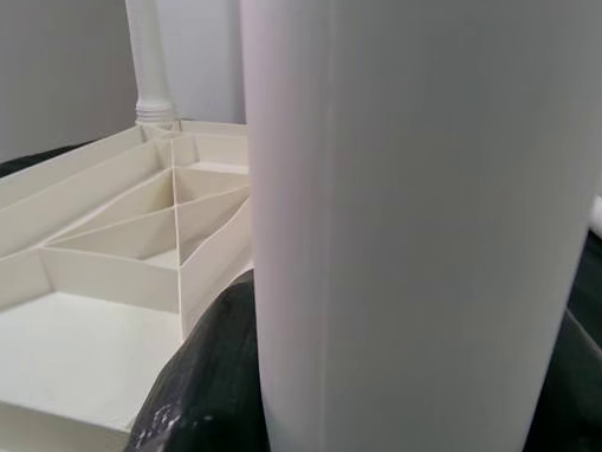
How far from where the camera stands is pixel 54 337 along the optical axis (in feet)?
0.928

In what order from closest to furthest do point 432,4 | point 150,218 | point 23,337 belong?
point 432,4 → point 23,337 → point 150,218

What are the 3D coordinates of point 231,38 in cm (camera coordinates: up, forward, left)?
(24.8, 64.6, 9.2)

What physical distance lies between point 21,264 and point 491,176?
0.336 m

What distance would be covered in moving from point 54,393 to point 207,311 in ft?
0.685

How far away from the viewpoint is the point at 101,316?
0.990ft

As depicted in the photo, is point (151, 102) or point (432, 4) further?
point (151, 102)

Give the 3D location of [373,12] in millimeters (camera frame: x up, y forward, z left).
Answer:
(21, 47, -7)

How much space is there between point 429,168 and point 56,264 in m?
0.326

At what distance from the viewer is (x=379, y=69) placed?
1.92 inches

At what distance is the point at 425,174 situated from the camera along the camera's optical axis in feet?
0.168

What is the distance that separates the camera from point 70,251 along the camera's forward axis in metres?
0.321

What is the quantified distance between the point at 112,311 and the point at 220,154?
0.918ft

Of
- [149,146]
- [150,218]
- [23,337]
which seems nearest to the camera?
[23,337]

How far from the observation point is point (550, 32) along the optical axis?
0.047 m

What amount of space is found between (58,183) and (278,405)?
0.467m

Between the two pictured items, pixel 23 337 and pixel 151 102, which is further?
pixel 151 102

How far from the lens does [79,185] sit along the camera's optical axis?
18.37 inches

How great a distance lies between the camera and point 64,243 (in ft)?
1.079

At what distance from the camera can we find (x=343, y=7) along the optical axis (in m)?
0.048

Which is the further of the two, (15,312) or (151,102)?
(151,102)

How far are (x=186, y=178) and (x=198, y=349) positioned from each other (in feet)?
1.292

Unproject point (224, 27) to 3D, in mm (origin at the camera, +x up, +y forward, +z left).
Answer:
(262, 645, 101)
